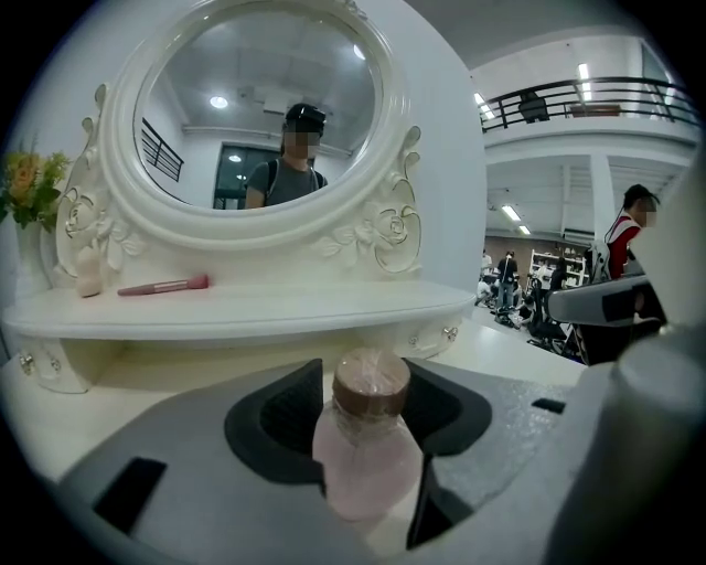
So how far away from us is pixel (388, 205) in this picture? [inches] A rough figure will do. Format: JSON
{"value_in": 11}
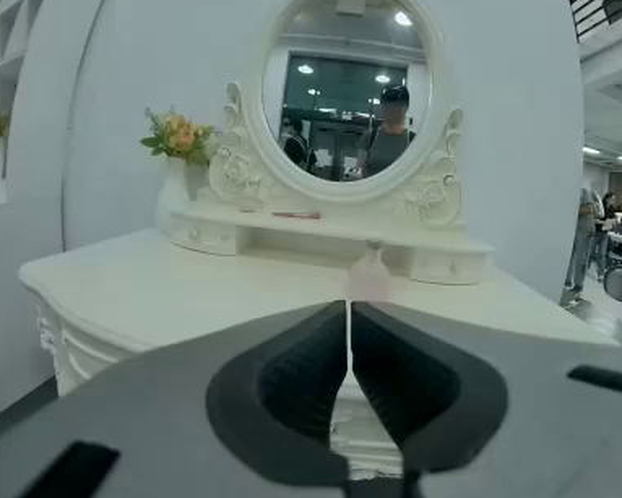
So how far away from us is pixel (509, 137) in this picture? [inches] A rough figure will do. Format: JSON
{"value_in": 20}
